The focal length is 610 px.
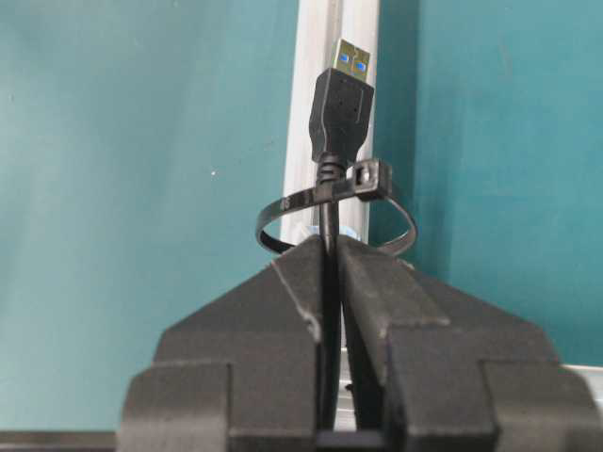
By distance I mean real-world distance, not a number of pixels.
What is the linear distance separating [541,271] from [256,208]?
4.34 inches

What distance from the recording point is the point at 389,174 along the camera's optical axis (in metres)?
0.150

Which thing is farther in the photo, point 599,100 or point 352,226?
point 599,100

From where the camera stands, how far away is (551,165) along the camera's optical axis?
242mm

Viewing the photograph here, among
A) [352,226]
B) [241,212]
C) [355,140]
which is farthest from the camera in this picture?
[241,212]

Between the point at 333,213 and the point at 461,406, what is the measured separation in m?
0.093

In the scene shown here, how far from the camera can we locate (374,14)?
0.237 m

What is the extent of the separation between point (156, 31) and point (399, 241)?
5.67 inches

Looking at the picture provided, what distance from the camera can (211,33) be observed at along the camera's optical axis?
0.256 metres

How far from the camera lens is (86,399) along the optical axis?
21.6cm

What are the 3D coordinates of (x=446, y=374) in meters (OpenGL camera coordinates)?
(0.017, -0.016, -0.072)

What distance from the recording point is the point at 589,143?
9.63 inches

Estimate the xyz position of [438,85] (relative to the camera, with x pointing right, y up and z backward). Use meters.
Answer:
(0.058, 0.061, -0.251)

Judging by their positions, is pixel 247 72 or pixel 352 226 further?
pixel 247 72

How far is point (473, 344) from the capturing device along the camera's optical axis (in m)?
0.077

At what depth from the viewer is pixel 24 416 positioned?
0.703 feet

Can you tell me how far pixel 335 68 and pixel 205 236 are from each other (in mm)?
92

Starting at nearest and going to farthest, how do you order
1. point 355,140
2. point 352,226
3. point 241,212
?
point 355,140 → point 352,226 → point 241,212

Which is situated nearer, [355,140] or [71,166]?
[355,140]

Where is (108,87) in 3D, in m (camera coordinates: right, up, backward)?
(-0.077, 0.060, -0.249)

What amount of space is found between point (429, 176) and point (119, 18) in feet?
0.475

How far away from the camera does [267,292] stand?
0.328ft
